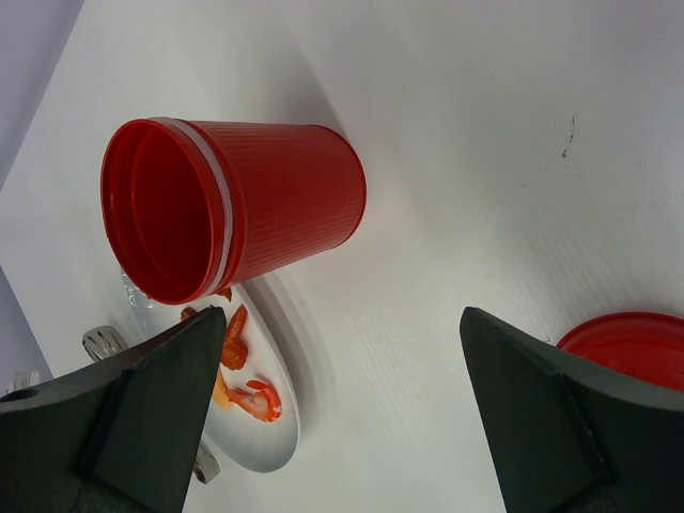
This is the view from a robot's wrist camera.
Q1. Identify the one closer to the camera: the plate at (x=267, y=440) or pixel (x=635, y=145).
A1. Pixel (x=635, y=145)

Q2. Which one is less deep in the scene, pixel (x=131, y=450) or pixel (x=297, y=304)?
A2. Pixel (x=131, y=450)

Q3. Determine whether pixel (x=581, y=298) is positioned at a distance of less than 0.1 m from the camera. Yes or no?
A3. No

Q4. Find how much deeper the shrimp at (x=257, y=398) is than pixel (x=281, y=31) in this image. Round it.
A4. Roughly 0.11 m

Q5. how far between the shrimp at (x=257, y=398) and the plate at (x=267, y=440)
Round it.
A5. Roughly 0.05 m

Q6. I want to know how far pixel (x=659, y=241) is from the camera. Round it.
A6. Roughly 0.23 m

